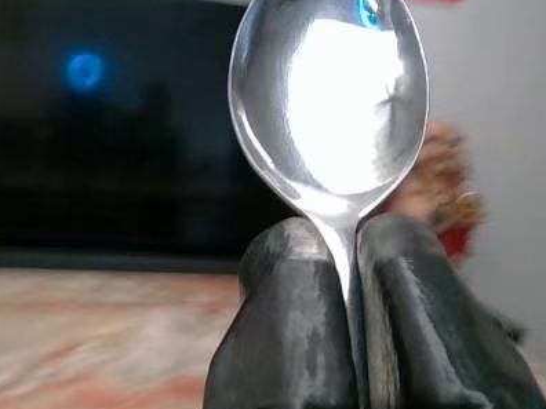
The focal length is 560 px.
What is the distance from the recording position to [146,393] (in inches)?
18.70

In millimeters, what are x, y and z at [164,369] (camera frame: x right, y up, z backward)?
(-105, -161, -524)

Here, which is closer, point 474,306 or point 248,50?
point 474,306

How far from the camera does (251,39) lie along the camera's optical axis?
112mm

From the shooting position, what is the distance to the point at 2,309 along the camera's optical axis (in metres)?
0.729

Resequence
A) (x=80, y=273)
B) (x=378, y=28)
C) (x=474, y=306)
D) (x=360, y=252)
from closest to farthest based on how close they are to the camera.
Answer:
1. (x=474, y=306)
2. (x=360, y=252)
3. (x=378, y=28)
4. (x=80, y=273)

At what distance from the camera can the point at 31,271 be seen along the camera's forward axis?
847 mm

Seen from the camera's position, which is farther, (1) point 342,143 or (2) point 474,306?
(1) point 342,143

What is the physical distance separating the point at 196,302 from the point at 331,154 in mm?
700

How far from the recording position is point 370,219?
0.334 ft

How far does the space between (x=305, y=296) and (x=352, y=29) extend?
0.066m

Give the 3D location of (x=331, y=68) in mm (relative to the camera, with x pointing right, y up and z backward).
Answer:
(12, 27, -114)

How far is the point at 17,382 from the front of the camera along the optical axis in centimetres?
47.2

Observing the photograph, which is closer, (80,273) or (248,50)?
(248,50)

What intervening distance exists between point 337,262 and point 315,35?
4.7cm

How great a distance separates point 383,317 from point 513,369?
0.017 metres

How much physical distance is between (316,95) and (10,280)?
0.826 meters

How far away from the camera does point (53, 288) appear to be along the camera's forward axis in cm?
80.0

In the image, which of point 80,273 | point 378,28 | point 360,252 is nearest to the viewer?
point 360,252

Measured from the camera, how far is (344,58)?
0.114m

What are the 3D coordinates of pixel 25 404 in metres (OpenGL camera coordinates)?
(-0.205, -0.165, -0.439)

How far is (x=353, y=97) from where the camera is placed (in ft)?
0.372
